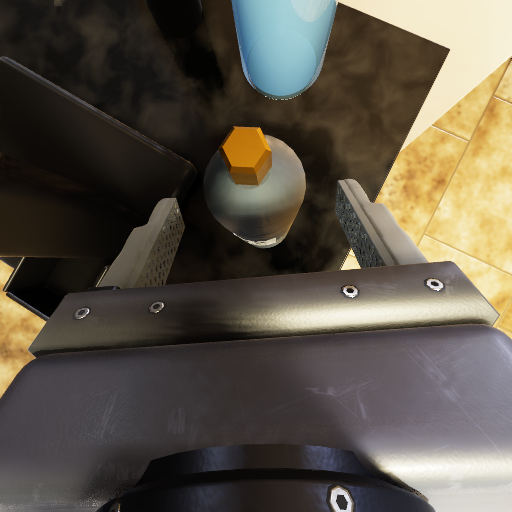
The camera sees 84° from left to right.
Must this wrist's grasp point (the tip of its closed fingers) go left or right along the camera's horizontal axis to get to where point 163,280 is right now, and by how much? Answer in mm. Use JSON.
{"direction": "left", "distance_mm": 43}

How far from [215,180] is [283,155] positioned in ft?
0.115

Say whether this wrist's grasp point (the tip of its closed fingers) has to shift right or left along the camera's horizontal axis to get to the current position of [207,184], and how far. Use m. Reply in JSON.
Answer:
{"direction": "left", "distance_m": 0.026}

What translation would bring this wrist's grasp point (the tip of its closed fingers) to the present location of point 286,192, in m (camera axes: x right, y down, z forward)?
(0.014, -0.001, -0.025)

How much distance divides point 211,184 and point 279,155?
37mm

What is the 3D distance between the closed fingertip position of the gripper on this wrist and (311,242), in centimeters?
16.0

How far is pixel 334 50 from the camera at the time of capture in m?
0.310

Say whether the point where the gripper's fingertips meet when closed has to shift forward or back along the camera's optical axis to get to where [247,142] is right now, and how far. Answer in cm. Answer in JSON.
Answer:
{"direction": "back", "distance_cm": 5.9}

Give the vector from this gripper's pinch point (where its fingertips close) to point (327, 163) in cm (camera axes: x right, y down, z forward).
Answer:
(7.8, -7.2, 14.7)

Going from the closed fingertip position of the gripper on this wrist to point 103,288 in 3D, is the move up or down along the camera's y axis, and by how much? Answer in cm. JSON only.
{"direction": "down", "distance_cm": 4.1}

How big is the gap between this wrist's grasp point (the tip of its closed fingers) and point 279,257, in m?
0.155

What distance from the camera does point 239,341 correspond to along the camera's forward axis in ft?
0.210

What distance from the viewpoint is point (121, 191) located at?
297 mm

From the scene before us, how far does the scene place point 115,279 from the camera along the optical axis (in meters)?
0.105

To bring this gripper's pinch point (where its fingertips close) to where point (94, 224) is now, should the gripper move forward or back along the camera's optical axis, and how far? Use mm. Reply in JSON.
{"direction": "forward", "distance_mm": 51}

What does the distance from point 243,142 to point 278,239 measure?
0.136 metres

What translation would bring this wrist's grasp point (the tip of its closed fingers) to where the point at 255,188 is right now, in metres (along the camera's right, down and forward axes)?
(-0.001, 0.000, -0.039)

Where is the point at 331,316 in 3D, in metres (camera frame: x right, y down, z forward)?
(0.018, 0.014, 0.066)

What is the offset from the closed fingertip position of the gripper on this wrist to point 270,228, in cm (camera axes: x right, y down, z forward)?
(0.7, 1.5, -1.3)

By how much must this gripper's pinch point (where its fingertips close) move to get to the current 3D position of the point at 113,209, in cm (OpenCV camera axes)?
(-12.0, -0.9, 7.3)
